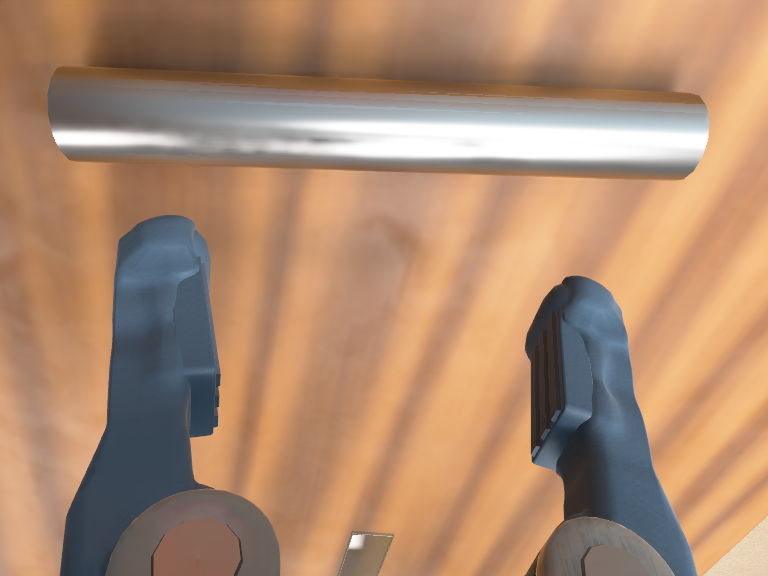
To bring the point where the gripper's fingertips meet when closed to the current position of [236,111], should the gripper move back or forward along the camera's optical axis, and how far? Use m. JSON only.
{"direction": "forward", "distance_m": 0.025}

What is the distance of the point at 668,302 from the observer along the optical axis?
227 millimetres

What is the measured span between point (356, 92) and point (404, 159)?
22 mm

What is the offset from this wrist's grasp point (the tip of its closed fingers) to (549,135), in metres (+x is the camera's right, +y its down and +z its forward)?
(0.047, -0.042, 0.032)

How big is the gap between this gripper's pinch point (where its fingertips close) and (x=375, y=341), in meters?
0.111

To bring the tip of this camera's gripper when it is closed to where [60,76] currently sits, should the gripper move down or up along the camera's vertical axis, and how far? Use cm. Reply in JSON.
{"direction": "up", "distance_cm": 5.6}

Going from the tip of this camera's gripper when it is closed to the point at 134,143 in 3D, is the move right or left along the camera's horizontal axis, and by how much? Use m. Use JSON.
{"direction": "left", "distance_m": 0.066}

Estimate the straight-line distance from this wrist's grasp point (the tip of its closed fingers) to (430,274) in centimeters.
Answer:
9.2

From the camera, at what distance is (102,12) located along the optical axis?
154 mm

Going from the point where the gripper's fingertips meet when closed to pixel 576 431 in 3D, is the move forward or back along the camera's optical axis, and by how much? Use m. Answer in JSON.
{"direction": "back", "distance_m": 0.028}

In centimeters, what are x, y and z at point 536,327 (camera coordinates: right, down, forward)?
(3.4, 0.9, 12.3)

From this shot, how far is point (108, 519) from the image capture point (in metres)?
0.063

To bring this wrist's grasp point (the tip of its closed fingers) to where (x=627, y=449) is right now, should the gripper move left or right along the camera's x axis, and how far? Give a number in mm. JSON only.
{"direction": "right", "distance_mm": 40}

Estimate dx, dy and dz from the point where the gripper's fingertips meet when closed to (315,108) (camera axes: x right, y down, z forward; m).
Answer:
(-0.017, -0.048, 0.027)

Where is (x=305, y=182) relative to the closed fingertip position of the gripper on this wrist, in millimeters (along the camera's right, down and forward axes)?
(-25, -35, 64)

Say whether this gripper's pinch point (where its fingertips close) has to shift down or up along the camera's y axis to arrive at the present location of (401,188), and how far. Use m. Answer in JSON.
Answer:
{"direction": "up", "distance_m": 0.034}

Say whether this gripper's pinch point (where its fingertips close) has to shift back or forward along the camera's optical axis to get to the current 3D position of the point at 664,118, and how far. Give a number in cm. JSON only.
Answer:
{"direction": "forward", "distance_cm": 3.4}

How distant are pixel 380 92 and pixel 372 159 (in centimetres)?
1.8

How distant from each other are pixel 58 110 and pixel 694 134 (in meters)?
0.173

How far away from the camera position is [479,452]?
11.03 inches
